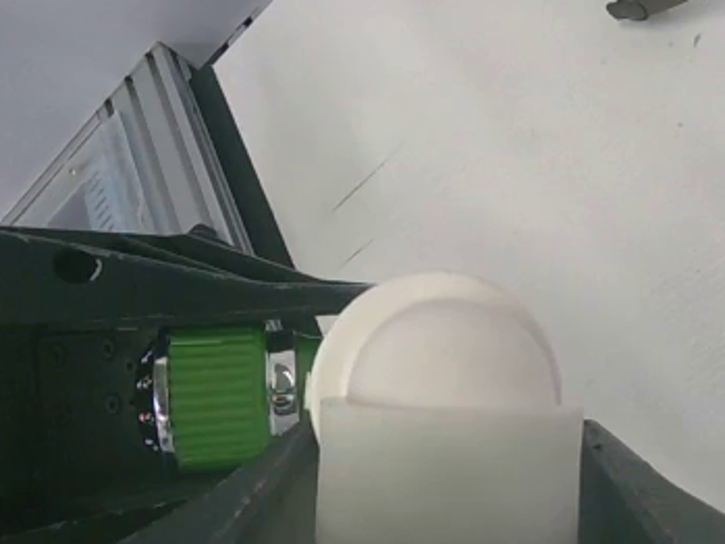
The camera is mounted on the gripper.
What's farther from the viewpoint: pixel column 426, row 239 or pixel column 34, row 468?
Pixel column 426, row 239
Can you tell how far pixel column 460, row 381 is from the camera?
Around 0.126 meters
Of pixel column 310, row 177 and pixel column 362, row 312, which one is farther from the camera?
Pixel column 310, row 177
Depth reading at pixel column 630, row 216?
Around 0.398 meters
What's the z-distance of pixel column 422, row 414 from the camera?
Around 0.122 meters
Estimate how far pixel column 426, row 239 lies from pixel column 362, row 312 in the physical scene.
Around 0.344 meters
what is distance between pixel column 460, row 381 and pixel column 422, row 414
Around 0.009 meters
